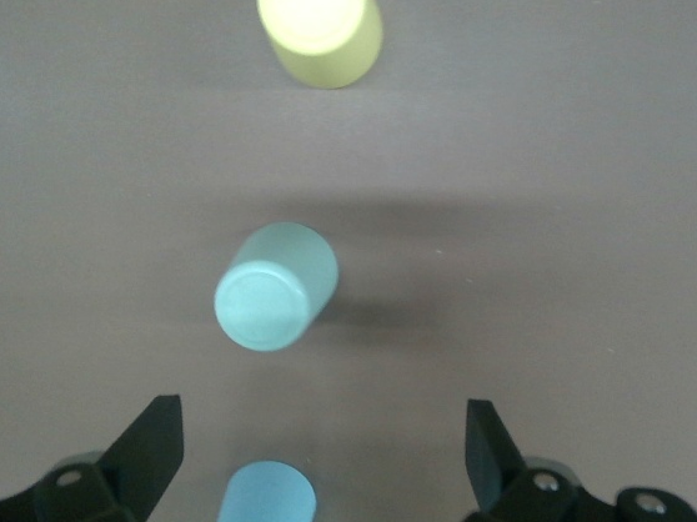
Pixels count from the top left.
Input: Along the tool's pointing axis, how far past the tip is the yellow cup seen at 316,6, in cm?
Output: About 10.6 cm
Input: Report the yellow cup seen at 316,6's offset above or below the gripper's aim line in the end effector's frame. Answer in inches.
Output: Up 6.6 in
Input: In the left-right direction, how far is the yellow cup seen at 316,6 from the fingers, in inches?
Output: Left 0.4 in
